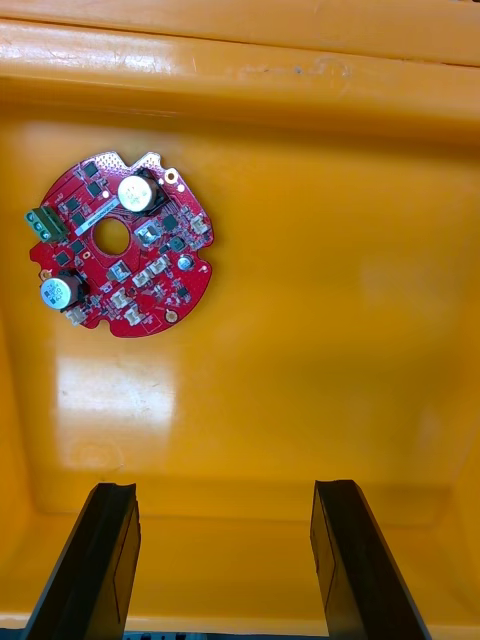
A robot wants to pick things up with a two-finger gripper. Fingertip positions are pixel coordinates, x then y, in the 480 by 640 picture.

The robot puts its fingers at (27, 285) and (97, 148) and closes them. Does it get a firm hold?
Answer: Yes

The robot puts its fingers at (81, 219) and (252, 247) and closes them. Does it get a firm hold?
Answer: No

